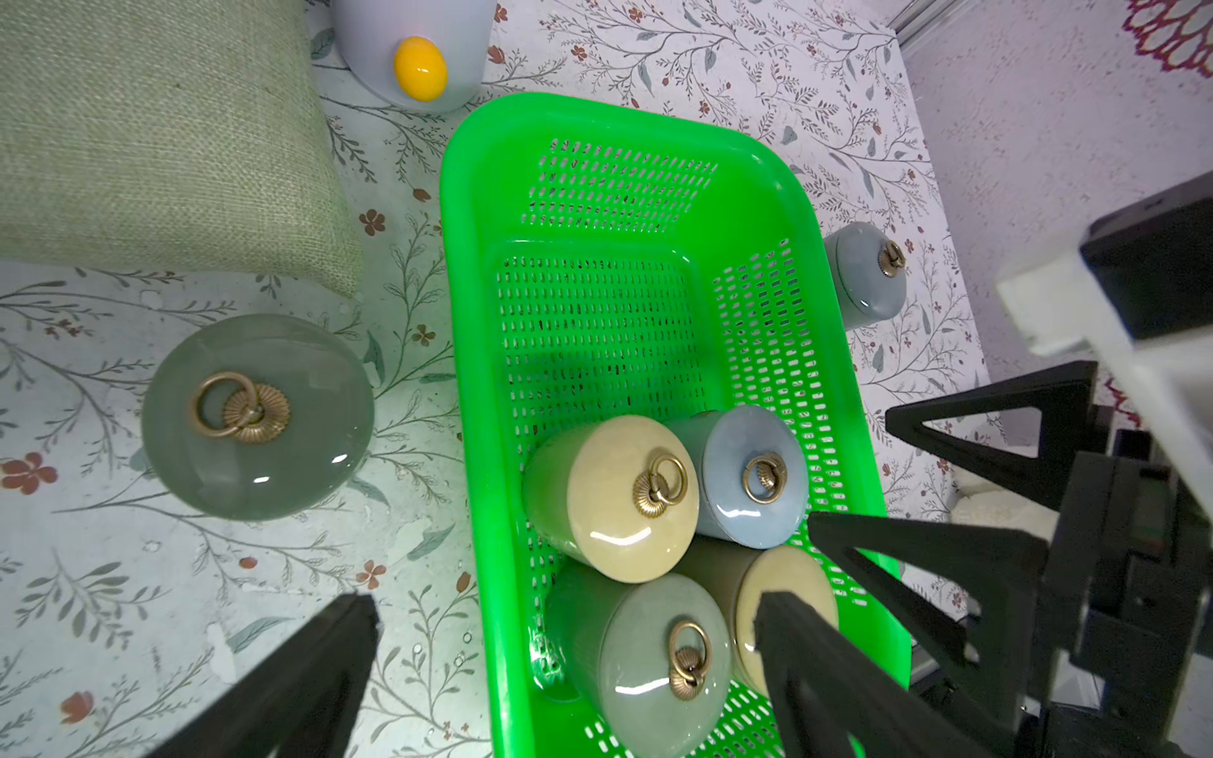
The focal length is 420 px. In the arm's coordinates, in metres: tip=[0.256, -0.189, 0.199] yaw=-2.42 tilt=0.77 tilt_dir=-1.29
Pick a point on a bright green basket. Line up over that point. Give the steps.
Bright green basket: pixel (642, 288)
Spot straight below the gripper: (498, 551)
Offset right in the image ≈ 0.133 m
Offset up in the image ≈ 0.171 m
Image right, in the arm's axes = (cos(yaw), sin(yaw)) = (cos(-2.42), sin(-2.42)) = (-0.751, -0.661)
Image up, in the arm's axes = (-sin(yaw), cos(yaw)) = (0.661, -0.751)
Move = offset right × image right + offset up × image up = 0.133 × (-0.751, -0.661) + 0.171 × (0.661, -0.751) = (0.013, -0.216) m
New position = tip + move = (0.256, -0.189) + (0.013, -0.216) = (0.269, -0.405) m
Length of the move = √(0.013² + (-0.216)²) = 0.216 m
Lined up before moving (within 0.02 m)? 0.216 ≥ 0.02, so no
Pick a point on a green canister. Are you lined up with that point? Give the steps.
Green canister: pixel (642, 640)
Spot straight below the gripper: (498, 551)
Offset right in the image ≈ 0.072 m
Offset up in the image ≈ -0.044 m
Image right, in the arm's axes = (cos(yaw), sin(yaw)) = (cos(-2.42), sin(-2.42)) = (-0.751, -0.661)
Image up, in the arm's axes = (-sin(yaw), cos(yaw)) = (0.661, -0.751)
Move = offset right × image right + offset up × image up = 0.072 × (-0.751, -0.661) + (-0.044) × (0.661, -0.751) = (-0.083, -0.015) m
New position = tip + move = (0.256, -0.189) + (-0.083, -0.015) = (0.173, -0.204) m
Length of the move = √((-0.083)² + (-0.015)²) = 0.084 m
Lined up (within 0.02 m)? 0.084 ≥ 0.02, so no
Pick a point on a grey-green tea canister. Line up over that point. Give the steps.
Grey-green tea canister: pixel (259, 459)
Spot straight below the gripper: (498, 551)
Offset right in the image ≈ -0.091 m
Offset up in the image ≈ 0.035 m
Image right, in the arm's axes = (cos(yaw), sin(yaw)) = (cos(-2.42), sin(-2.42)) = (-0.751, -0.661)
Image up, in the arm's axes = (-sin(yaw), cos(yaw)) = (0.661, -0.751)
Move = offset right × image right + offset up × image up = -0.091 × (-0.751, -0.661) + 0.035 × (0.661, -0.751) = (0.091, 0.034) m
New position = tip + move = (0.256, -0.189) + (0.091, 0.034) = (0.347, -0.155) m
Length of the move = √(0.091² + 0.034²) = 0.097 m
Lined up before moving (within 0.02 m)? 0.097 ≥ 0.02, so no
